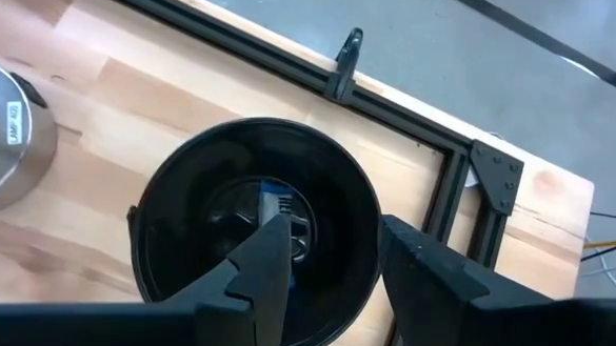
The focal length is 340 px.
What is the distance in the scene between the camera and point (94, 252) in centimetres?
28.7

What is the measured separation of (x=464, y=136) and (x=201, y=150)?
0.278m

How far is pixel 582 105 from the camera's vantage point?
150.3 centimetres

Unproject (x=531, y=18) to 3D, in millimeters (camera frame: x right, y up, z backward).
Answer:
(1021, 707, -1544)

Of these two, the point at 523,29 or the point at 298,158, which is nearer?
the point at 298,158

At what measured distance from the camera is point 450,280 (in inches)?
2.55

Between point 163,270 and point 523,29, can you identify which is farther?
point 523,29

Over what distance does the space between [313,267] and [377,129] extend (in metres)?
0.152

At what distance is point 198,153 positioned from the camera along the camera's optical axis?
0.215 meters

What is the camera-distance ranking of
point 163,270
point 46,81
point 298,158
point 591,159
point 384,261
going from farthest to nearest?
point 591,159 → point 46,81 → point 298,158 → point 163,270 → point 384,261

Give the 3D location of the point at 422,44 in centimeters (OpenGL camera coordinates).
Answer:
(47.1, 52.6, -139.8)

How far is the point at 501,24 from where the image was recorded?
1501 millimetres

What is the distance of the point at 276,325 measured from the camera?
8.0 cm

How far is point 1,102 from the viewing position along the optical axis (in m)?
0.260

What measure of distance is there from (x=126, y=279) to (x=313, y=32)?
121.6 cm

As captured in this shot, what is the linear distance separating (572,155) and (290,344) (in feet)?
5.523

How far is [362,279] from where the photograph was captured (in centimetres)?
22.1
